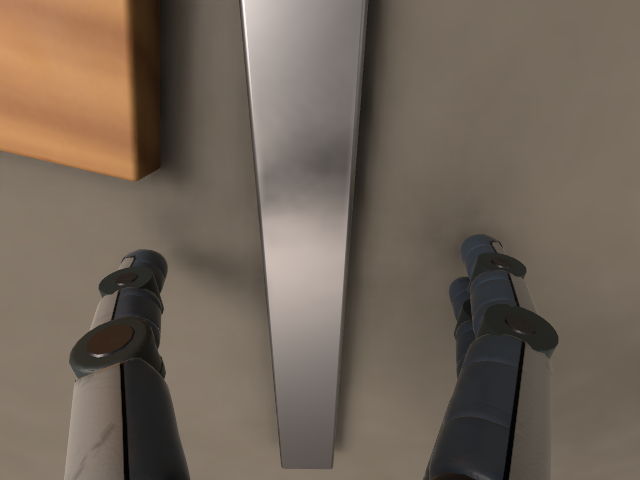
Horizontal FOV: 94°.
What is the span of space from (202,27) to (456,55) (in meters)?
0.08

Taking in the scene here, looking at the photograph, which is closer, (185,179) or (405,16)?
(405,16)

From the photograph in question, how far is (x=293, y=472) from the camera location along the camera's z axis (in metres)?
0.23

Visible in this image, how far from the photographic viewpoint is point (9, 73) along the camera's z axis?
0.09m

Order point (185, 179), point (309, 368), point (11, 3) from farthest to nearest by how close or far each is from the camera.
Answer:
point (309, 368)
point (185, 179)
point (11, 3)

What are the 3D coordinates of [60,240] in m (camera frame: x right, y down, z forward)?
(-0.115, 0.000, 0.132)

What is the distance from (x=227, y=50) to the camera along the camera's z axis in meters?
0.10

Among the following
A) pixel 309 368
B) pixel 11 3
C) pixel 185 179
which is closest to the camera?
pixel 11 3

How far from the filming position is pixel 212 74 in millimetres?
100

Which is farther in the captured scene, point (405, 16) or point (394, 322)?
point (394, 322)

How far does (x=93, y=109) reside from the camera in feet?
0.29

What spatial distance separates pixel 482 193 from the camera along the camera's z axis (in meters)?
0.12

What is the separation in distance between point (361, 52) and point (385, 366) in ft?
0.51

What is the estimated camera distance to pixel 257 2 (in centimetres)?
7.9

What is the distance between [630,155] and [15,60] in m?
0.20

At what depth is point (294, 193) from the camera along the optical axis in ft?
0.34

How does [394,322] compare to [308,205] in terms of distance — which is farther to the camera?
[394,322]

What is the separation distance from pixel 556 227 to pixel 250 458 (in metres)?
0.24

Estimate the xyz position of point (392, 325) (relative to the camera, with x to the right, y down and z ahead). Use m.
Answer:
(0.038, 0.045, 0.155)

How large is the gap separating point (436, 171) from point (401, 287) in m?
0.06

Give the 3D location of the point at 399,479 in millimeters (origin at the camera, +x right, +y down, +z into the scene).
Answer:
(62, 188, 234)

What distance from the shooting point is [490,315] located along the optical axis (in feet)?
0.23

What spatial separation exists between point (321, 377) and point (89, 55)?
155mm
